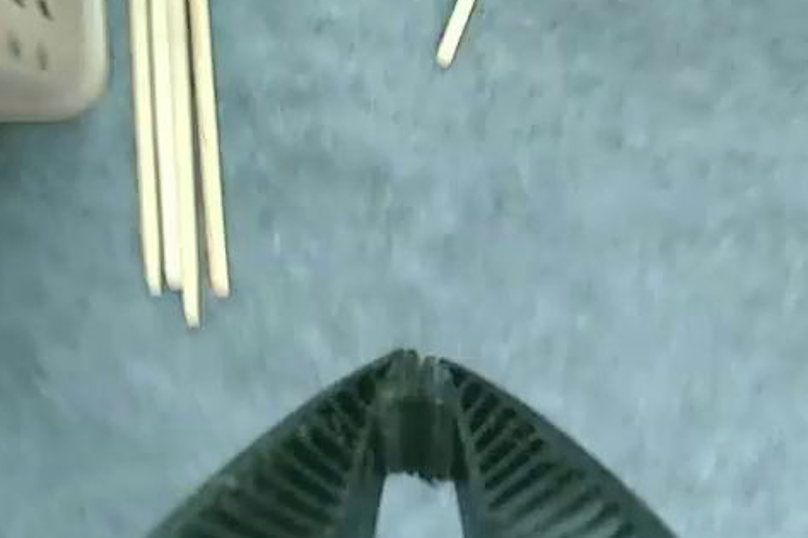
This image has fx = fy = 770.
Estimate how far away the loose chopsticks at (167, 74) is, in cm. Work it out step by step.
Actual size: about 2.6 cm
Edge pixels: (133, 77), (212, 72)
Size in the image = sqrt((212 - 133)^2 + (77 - 72)^2) = 79 px
Distance = focal length * actual size / size in the image = 770 * 2.6 / 79 = 25.3 cm
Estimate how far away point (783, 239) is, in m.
0.266
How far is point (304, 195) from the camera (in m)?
0.257
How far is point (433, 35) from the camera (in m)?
0.260
